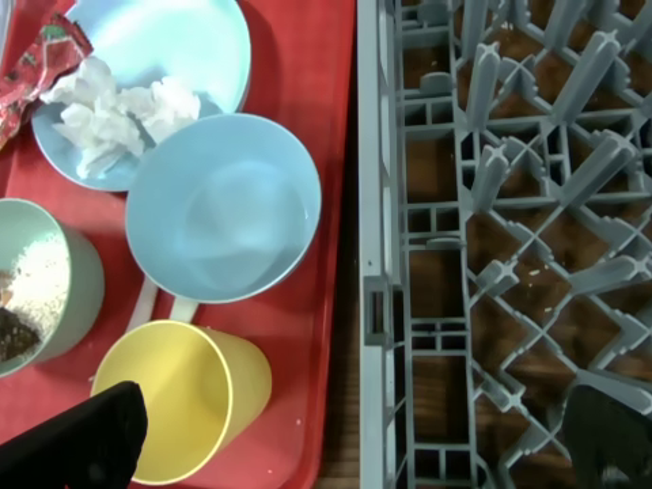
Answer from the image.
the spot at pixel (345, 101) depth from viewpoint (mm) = 304
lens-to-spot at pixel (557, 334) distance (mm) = 255
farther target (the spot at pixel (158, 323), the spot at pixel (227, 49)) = spot at pixel (227, 49)
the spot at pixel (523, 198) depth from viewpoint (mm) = 258
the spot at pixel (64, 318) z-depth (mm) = 290
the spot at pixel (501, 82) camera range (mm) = 275
